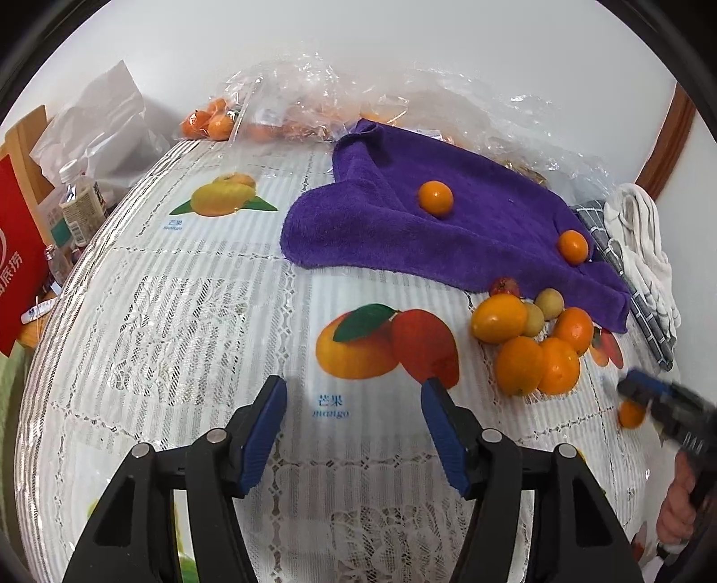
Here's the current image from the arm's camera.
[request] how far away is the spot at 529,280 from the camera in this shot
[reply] 0.182 m
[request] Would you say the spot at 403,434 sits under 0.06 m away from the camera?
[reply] no
